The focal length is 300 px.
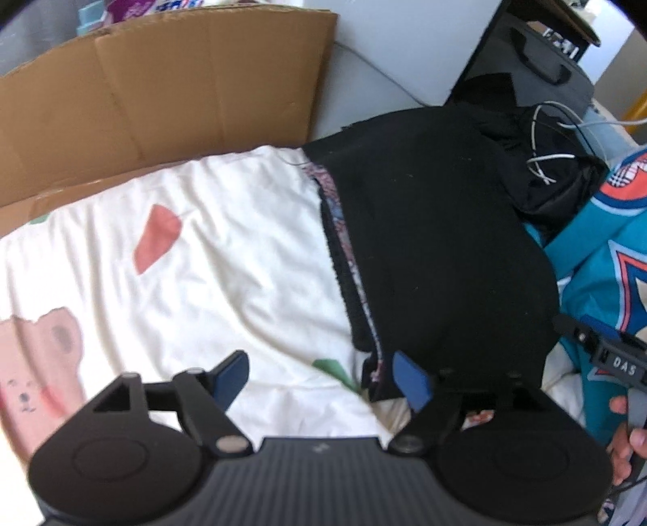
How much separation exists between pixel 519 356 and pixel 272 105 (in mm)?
402

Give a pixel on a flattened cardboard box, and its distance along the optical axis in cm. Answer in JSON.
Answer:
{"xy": [162, 89], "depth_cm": 25.1}

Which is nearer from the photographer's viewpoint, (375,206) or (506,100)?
(375,206)

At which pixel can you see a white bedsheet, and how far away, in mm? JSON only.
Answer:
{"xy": [210, 259], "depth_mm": 290}

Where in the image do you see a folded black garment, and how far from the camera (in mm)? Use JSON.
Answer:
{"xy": [437, 251], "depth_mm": 250}

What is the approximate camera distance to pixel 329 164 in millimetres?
260

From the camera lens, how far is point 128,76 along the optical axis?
0.217 m

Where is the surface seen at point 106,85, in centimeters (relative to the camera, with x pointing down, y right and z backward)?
(-22.6, -24.9, -21.6)

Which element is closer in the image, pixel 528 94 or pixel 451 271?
pixel 451 271

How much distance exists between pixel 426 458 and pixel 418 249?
21.1 centimetres

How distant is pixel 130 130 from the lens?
29.2 cm

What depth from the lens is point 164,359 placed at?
0.804 feet

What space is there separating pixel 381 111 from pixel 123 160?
38.7 centimetres

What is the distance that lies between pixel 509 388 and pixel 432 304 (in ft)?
0.558

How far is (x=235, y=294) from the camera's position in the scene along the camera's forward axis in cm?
28.2

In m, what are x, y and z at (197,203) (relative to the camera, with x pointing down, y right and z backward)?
(-0.089, -0.143, -0.312)

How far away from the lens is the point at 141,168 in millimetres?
357

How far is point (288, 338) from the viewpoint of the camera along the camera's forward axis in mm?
275

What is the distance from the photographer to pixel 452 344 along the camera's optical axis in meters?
0.248

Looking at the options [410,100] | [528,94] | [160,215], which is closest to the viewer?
[160,215]
